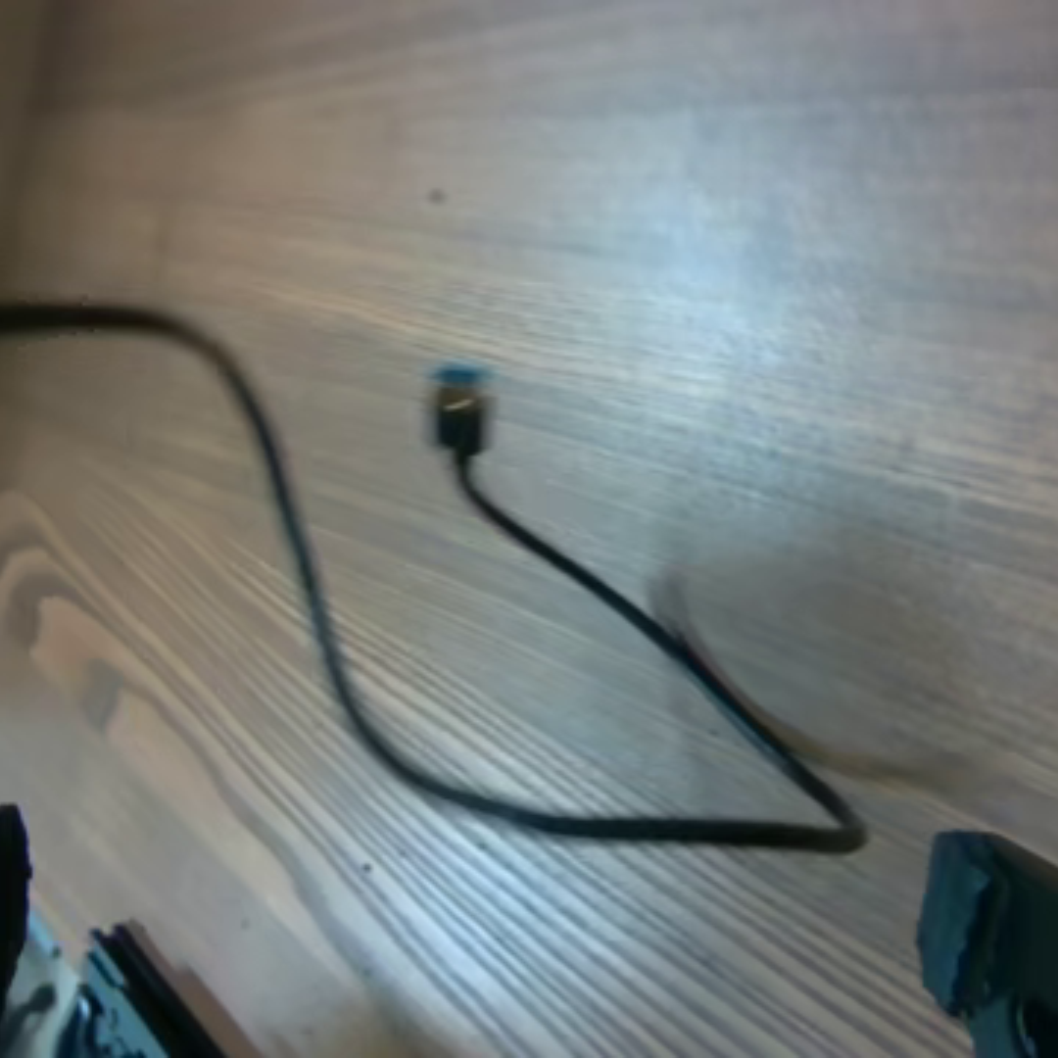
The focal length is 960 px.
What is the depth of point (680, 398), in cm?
32.0
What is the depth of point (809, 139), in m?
0.297
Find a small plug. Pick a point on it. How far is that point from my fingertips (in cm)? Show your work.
Where the fingertips would meet: pixel (488, 876), depth ≈ 9.5 cm
Small plug: pixel (456, 380), depth ≈ 39.2 cm
Forward = object depth - fingertip depth = 39.2 - 9.5 = 29.7 cm
Right of the fingertips ≈ -1.3 cm
Down from the fingertips ≈ -9.5 cm
Straight-line distance = sqrt(forward^2 + right^2 + down^2) = sqrt(29.7^2 + (-1.3)^2 + (-9.5)^2) = 31.2 cm
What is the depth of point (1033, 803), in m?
0.240
